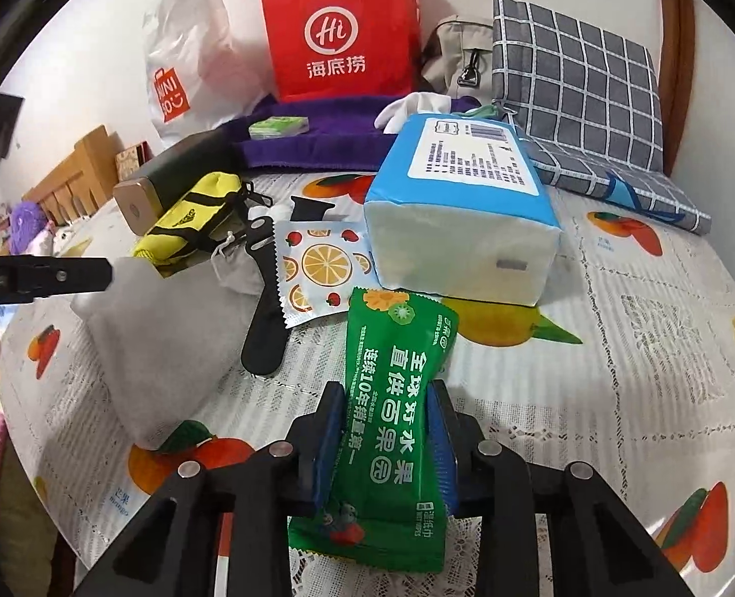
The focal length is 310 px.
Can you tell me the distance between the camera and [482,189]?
126mm

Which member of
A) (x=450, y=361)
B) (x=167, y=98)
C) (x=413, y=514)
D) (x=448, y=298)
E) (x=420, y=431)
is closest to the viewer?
(x=413, y=514)

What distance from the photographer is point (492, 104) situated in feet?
0.977

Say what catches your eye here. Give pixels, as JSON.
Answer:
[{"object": "grey checked cushion", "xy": [575, 71]}, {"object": "wooden headboard", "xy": [73, 181]}]

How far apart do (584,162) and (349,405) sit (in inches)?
12.33

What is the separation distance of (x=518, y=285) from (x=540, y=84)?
319 millimetres

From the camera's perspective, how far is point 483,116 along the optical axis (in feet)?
0.827

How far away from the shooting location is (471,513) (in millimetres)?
59

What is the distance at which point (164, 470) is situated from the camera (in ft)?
0.345

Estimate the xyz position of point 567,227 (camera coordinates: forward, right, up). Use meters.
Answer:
(0.196, 0.151, 0.056)

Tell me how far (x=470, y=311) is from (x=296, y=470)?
0.377ft

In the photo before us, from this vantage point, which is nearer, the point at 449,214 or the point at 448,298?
the point at 449,214

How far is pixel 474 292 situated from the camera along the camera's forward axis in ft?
0.495

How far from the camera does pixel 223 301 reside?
174 mm

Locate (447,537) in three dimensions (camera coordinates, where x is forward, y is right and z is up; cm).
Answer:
(8.2, 2.7, -8.4)

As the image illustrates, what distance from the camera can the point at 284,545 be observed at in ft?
0.159

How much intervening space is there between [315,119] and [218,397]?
43.4cm

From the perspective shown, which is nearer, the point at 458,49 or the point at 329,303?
the point at 329,303
